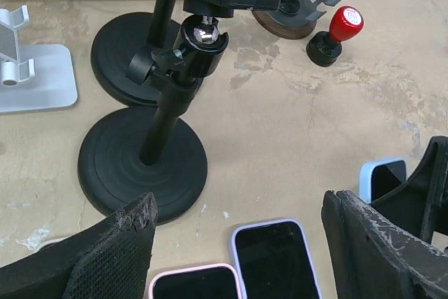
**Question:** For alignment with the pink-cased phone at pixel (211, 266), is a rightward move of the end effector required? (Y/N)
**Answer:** N

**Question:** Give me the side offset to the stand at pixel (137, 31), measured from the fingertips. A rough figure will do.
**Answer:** Approximately 13 centimeters left.

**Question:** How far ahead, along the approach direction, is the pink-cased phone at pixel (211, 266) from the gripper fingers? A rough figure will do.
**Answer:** Around 8 centimeters to go.

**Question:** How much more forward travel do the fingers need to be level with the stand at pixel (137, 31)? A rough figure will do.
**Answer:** Roughly 28 centimeters ahead of the tips.

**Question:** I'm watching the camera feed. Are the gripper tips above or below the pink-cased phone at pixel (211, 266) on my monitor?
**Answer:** The gripper tips appear above the pink-cased phone at pixel (211, 266) in the picture.

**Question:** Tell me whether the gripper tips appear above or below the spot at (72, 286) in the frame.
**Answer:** In the frame, the gripper tips are above the spot at (72, 286).

